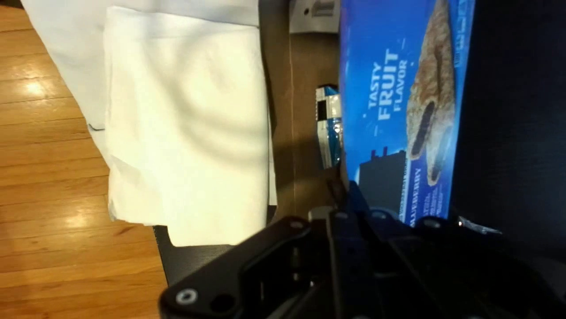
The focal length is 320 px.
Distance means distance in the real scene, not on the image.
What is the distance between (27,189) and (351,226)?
4.504 feet

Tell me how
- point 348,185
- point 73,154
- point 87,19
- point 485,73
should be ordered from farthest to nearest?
1. point 73,154
2. point 485,73
3. point 87,19
4. point 348,185

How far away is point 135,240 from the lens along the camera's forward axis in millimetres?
1220

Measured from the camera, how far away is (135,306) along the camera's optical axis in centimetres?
132.3

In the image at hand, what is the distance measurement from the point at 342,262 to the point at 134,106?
211mm

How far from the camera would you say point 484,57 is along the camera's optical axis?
0.930 feet

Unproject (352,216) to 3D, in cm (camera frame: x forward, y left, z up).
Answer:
(12.7, -2.6, -2.1)

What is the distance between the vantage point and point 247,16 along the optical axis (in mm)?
238

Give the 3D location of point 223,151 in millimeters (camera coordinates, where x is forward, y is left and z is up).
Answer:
(254, 49, 8)

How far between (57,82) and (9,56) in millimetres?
145

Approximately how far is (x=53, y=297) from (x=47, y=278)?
0.091m

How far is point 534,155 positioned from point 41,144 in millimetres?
1301

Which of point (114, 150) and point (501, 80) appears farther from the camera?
point (501, 80)

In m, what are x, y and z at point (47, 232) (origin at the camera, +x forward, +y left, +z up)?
(1.190, 0.870, -0.258)

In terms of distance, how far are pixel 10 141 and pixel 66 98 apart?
9.87 inches

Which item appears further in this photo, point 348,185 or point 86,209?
point 86,209

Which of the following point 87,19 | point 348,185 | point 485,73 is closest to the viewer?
point 348,185

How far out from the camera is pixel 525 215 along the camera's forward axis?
1.105 ft

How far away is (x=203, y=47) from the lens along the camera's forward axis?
0.772 feet

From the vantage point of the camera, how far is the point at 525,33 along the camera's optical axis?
0.279 m

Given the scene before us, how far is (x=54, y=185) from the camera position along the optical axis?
1.131 meters

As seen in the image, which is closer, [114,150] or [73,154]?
[114,150]

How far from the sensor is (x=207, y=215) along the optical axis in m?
0.270
